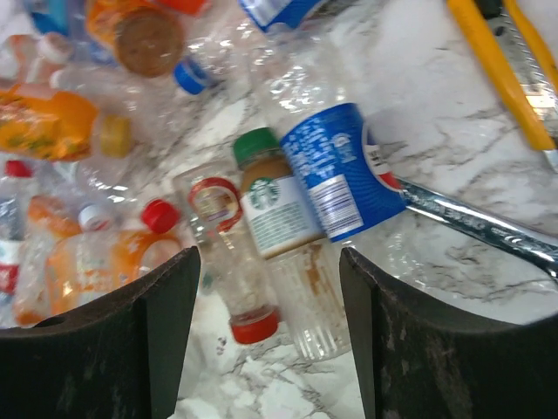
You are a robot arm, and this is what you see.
Which lies at the greater depth: pixel (105, 176) or pixel (277, 329)? -> pixel (105, 176)
distance from camera to pixel (414, 246)? Give it in inches. Just the number. -> 9.5
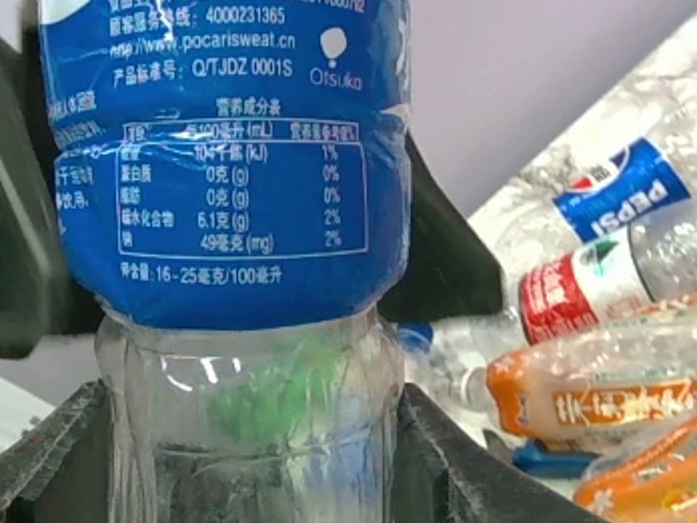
Which lies at the greater depth: pixel (539, 351) or pixel (227, 231)? -> pixel (539, 351)
distance from camera to pixel (659, 343)? Give it in inches. Just the number. -> 17.7
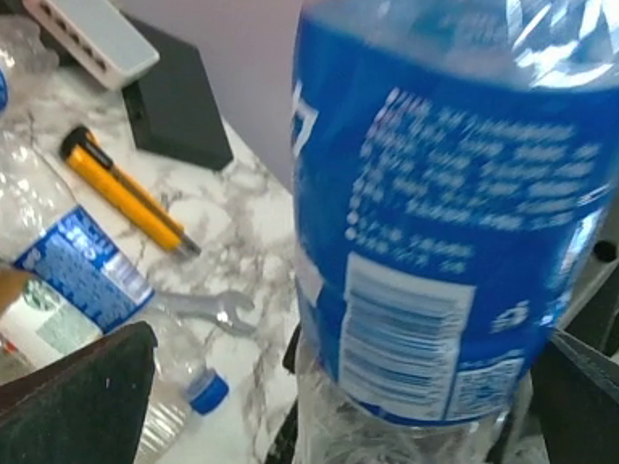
Which lies at the greater depth: pixel (66, 211) or pixel (411, 21)? -> pixel (66, 211)
distance from camera to pixel (582, 24)? Give it in inches. Just the number. -> 3.6
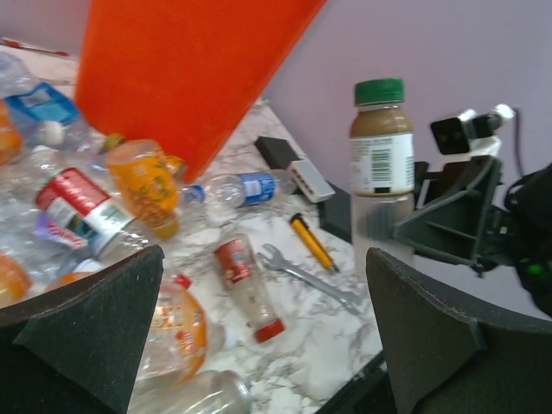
Which lies at the greater depth: pixel (337, 379) or pixel (51, 185)? -> pixel (337, 379)
distance from camera to pixel (250, 64)? Give it in inches. Just the number. -> 17.2
